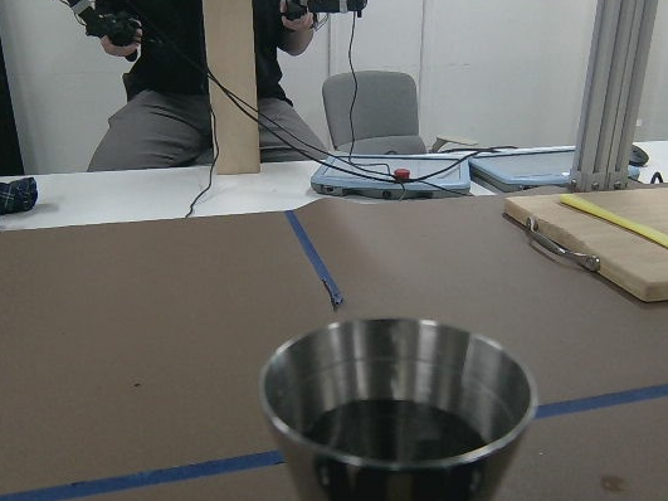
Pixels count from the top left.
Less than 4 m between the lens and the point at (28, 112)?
Yes.
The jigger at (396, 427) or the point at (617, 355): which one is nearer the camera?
jigger at (396, 427)
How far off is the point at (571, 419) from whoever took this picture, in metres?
0.323
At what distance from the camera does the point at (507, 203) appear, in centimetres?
64.7
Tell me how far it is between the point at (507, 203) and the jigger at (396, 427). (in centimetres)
50.5
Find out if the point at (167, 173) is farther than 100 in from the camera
No.
